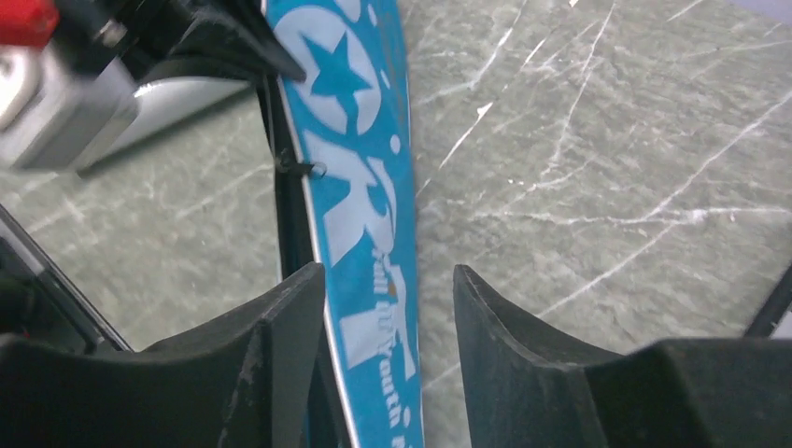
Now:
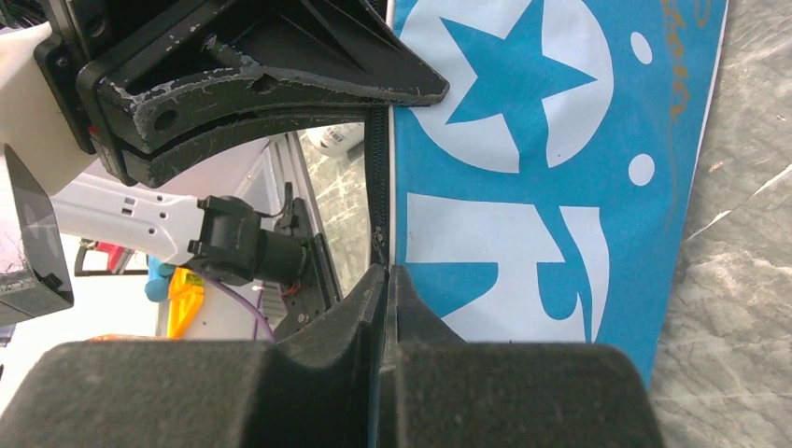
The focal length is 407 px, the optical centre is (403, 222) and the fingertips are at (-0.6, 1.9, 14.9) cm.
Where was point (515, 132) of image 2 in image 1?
[343, 107]
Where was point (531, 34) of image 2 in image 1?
[344, 54]
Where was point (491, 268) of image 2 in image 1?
[347, 183]
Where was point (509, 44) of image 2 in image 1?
[335, 56]
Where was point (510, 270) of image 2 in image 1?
[355, 185]
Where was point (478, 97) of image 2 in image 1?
[322, 83]
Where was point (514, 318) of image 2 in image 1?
[363, 212]
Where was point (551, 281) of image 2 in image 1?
[373, 195]
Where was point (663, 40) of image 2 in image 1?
[393, 81]
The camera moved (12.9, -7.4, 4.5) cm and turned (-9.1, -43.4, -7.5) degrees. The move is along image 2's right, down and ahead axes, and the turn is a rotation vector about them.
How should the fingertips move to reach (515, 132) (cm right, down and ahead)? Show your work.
Match in image 1: (343, 107)
Lens distortion: small
Without the rotation = (343, 107) rotated by (9.1, 43.4, 7.5) degrees = (726, 9)
Parallax in x = 726 − 515 = 211 px
Pixels from centre = 726 − 403 = 323 px
Depth = (focal length × move right − pixels from centre × move ahead) ÷ parallax = (407 × 12.9 − 323 × 4.5) ÷ 211 = (5250.3 − 1453.5) ÷ 211 = 3796.8 ÷ 211 = 18.0 cm
Right of the camera = (x − centre x) × depth ÷ focal length = (515 − 403) × 18.0 ÷ 407 = 5.0 cm
Down from the camera = (y − centre y) × depth ÷ focal length = (132 − 222) × 18.0 ÷ 407 = -4.0 cm
Offset = (right, down, depth) − fingertips = (5.0, -4.0, 18.0) − (-0.6, 1.9, 14.9) = (5.6, -5.9, 3.1) cm
Between the fingers? no
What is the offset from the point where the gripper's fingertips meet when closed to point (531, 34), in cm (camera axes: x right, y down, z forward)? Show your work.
Match in image 1: (344, 54)
Lens distortion: small
Without the rotation = (344, 54) rotated by (9.1, 43.4, 7.5) degrees = (742, -69)
Parallax in x = 742 − 531 = 211 px
Pixels from centre = 742 − 403 = 339 px
Depth = (focal length × move right − pixels from centre × move ahead) ÷ parallax = (407 × 12.9 − 339 × 4.5) ÷ 211 = (5250.3 − 1525.5) ÷ 211 = 3724.8 ÷ 211 = 17.7 cm
Right of the camera = (x − centre x) × depth ÷ focal length = (531 − 403) × 17.7 ÷ 407 = 5.6 cm
Down from the camera = (y − centre y) × depth ÷ focal length = (34 − 222) × 17.7 ÷ 407 = -8.2 cm
Offset = (right, down, depth) − fingertips = (5.6, -8.2, 17.7) − (-0.6, 1.9, 14.9) = (6.2, -10.1, 2.8) cm
Between the fingers? no
